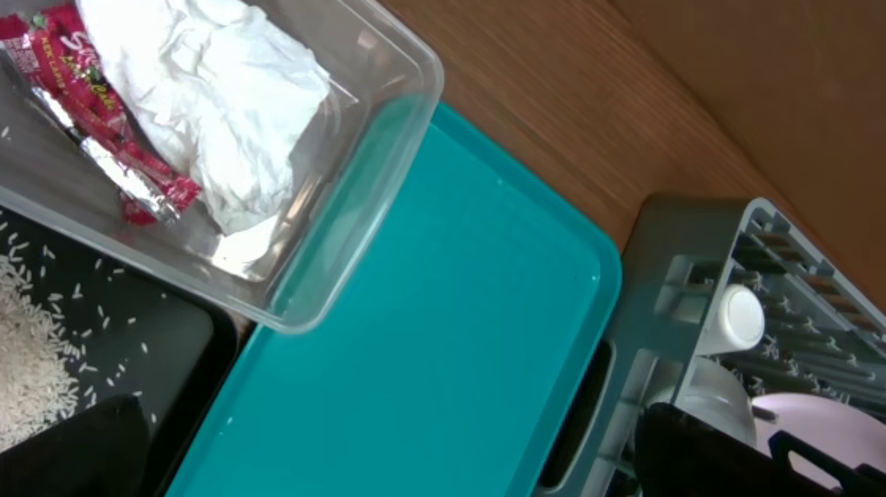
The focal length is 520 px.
Relative to where the gripper currently aims, the red snack wrapper lies 0.188 m left and 0.049 m up.
Measured along the approach axis, the fingertips are short of the red snack wrapper by 0.220 m.
